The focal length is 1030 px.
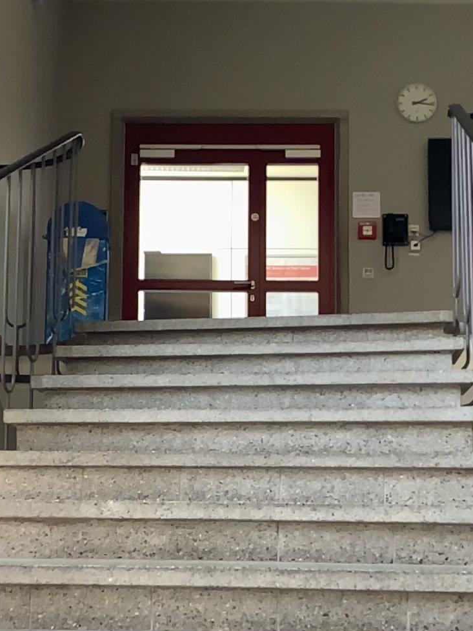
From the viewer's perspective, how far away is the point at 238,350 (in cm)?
417

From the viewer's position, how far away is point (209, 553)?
2.64m

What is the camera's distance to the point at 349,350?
4.10m

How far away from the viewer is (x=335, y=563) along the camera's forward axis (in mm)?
2535

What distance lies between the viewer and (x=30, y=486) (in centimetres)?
308

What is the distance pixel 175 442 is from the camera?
125 inches

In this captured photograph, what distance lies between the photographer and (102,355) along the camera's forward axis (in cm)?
415

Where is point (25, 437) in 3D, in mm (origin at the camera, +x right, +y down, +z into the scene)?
(-680, 393, 3266)

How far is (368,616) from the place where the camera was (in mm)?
2420

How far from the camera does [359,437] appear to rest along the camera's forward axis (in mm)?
3184
